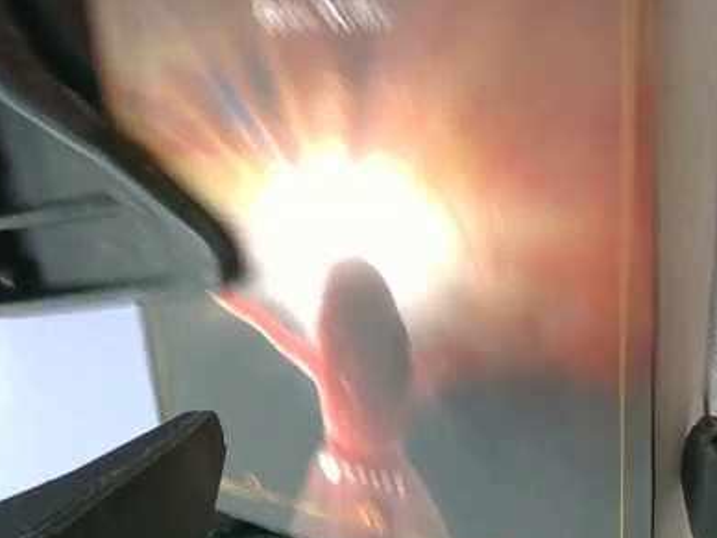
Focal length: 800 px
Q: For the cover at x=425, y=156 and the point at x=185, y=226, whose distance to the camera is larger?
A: The point at x=185, y=226
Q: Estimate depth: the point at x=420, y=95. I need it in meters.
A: 0.146 meters
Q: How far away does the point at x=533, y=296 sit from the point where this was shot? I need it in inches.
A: 5.4 inches
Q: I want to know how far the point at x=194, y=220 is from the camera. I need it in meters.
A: 0.193 meters
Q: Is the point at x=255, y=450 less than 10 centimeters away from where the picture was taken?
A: No
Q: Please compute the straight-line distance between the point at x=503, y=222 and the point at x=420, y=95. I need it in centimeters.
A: 2.8 centimeters
